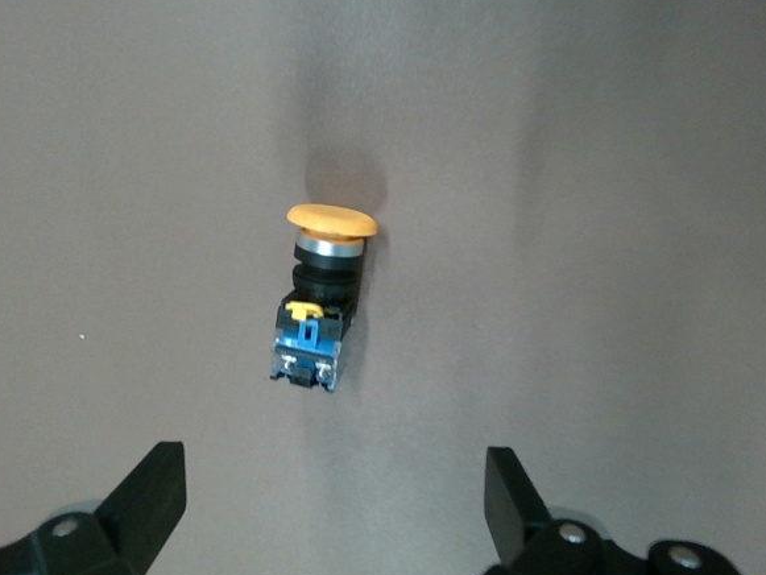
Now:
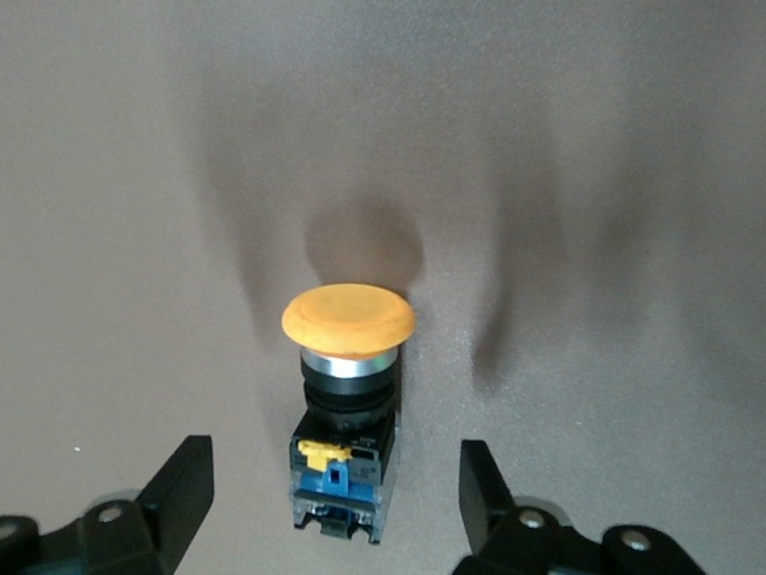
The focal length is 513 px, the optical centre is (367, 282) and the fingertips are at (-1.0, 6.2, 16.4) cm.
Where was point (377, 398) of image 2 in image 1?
[347, 278]
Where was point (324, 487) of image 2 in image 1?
[298, 343]
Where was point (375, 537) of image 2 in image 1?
[331, 386]
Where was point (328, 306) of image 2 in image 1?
[320, 210]
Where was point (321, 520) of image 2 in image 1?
[290, 375]
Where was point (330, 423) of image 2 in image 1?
[310, 292]
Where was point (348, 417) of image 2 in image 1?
[324, 288]
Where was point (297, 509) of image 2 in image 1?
[274, 363]
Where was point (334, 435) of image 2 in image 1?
[312, 301]
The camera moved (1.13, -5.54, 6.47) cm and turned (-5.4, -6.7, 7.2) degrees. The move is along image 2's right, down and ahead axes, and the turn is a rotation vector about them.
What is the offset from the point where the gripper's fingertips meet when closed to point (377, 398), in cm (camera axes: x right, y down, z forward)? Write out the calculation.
Same point in image 1: (347, 278)
Lens distortion: small
With the camera's turn undone = (347, 278) rotated by (5.4, 6.7, -7.2) degrees = (404, 228)
Disparity in y = 228 - 398 = -170 px
Pixels from centre = 228 - 282 = -54 px
Depth = (focal length · move down - pixels from centre · move ahead) / disparity = (513 · (-5.54) - (-54) · 6.47) / (-170) = (-2842.02 - (-349.38)) / (-170) = -2492.64 / (-170) = 14.7 cm
Right of the camera = (x - centre x) · depth / focal length = (377 - 367) · 14.7 / 513 = 0.3 cm
Down from the camera = (y - centre y) · depth / focal length = (398 - 282) · 14.7 / 513 = 3.3 cm
From the fingertips = (right, down, depth) - fingertips = (0.3, 3.3, 14.7) - (-1.0, 6.2, 16.4) = (1.3, -2.9, -1.7) cm
Would the fingertips close on that exact spot? no
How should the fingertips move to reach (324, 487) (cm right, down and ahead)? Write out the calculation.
Same point in image 1: (298, 343)
Lens distortion: small
With the camera's turn undone = (298, 343) rotated by (5.4, 6.7, -7.2) degrees = (364, 298)
Disparity in y = 298 - 487 = -189 px
Pixels from centre = 298 - 282 = 16 px
Depth = (focal length · move down - pixels from centre · move ahead) / disparity = (513 · (-5.54) - 16 · 6.47) / (-189) = (-2842.02 - 103.52) / (-189) = -2945.54 / (-189) = 15.6 cm
Right of the camera = (x - centre x) · depth / focal length = (324 - 367) · 15.6 / 513 = -1.3 cm
Down from the camera = (y - centre y) · depth / focal length = (487 - 282) · 15.6 / 513 = 6.2 cm
From the fingertips = (right, down, depth) - fingertips = (-1.3, 6.2, 15.6) - (-1.0, 6.2, 16.4) = (-0.3, 0.0, -0.8) cm
Would the fingertips close on that exact spot? yes
